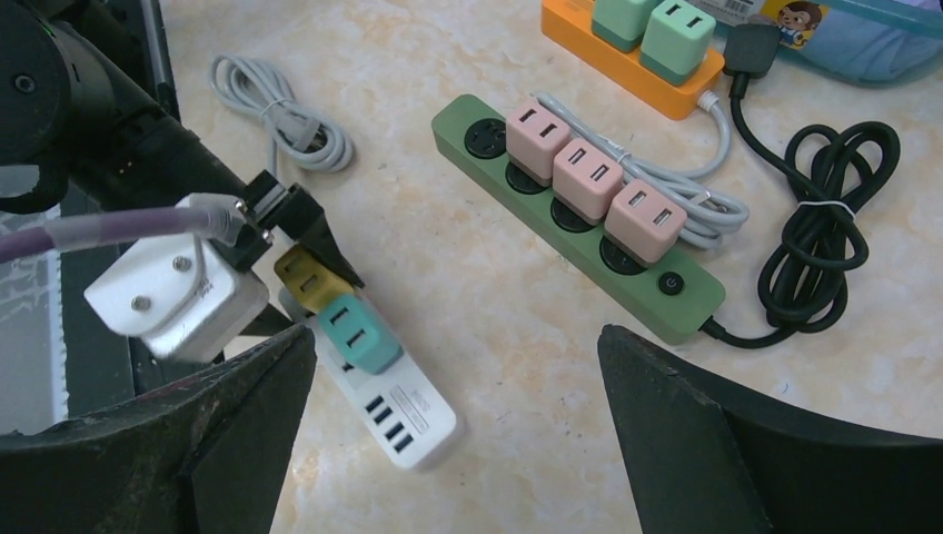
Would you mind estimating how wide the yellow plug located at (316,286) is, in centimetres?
Roughly 2.6 centimetres.
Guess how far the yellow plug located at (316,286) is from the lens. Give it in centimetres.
Roughly 29.1 centimetres.
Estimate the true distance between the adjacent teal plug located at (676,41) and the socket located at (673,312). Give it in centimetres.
Roughly 18.6 centimetres.
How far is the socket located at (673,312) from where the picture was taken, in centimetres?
Roughly 30.3 centimetres.
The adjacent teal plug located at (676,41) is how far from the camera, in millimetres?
Roughly 328 millimetres.
